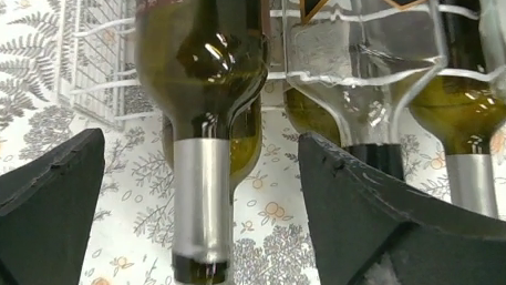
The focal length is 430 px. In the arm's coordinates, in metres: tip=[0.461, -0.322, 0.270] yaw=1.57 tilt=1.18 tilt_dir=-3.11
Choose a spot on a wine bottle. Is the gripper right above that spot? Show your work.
Wine bottle: at (457, 108)
Spot straight below the gripper: (209, 165)
Offset right in the image ≈ 0.169 m
Offset up in the image ≈ 0.051 m
Image right, in the arm's axes = (cos(yaw), sin(yaw)) = (cos(1.57), sin(1.57)) = (0.001, 1.000)
Image up, in the arm's axes = (-sin(yaw), cos(yaw)) = (-1.000, 0.001)
Move = offset right × image right + offset up × image up = 0.169 × (0.001, 1.000) + 0.051 × (-1.000, 0.001) = (-0.051, 0.169) m
New position = tip + move = (0.461, -0.322) + (-0.051, 0.169) = (0.410, -0.153) m
Length of the move = √((-0.051)² + 0.169²) = 0.177 m
Lined up (within 0.02 m)? 0.177 ≥ 0.02, so no
